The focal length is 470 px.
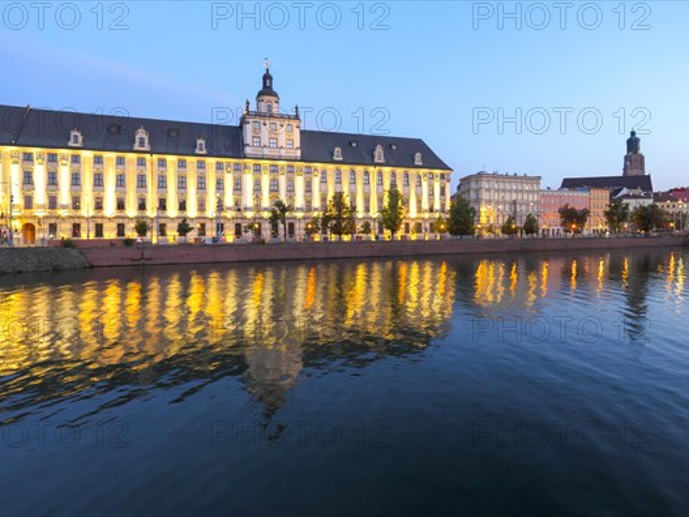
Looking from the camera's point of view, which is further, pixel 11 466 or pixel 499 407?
pixel 499 407

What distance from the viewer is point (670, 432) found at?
40.6ft

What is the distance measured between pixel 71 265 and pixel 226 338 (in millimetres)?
47885

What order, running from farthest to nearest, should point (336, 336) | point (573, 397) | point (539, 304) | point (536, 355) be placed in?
1. point (539, 304)
2. point (336, 336)
3. point (536, 355)
4. point (573, 397)

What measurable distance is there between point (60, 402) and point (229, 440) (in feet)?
20.8

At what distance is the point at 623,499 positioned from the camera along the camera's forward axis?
31.0 ft

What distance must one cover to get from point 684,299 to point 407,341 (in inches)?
1009

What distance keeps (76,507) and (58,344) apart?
14.9 m

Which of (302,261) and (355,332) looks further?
(302,261)

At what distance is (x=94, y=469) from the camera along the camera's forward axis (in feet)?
34.5

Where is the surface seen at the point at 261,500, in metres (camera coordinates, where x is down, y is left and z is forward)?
(4.82, 1.65, 9.41)

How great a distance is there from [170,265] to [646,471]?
64.9m

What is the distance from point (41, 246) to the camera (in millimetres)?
64108

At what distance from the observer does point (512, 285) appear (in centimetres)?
4455

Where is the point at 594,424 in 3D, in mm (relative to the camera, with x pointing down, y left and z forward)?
(4527, -6787, 12965)

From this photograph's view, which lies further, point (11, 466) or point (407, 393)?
point (407, 393)

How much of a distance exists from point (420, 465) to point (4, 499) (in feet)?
28.2

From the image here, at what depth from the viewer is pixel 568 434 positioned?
12.4 m

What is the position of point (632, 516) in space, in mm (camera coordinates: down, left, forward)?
(4812, -5367, 8909)

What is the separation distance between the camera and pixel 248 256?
72716 mm

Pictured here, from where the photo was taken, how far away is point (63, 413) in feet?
44.9

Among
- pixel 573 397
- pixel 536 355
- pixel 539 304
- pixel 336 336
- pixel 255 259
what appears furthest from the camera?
pixel 255 259

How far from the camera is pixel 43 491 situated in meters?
9.63
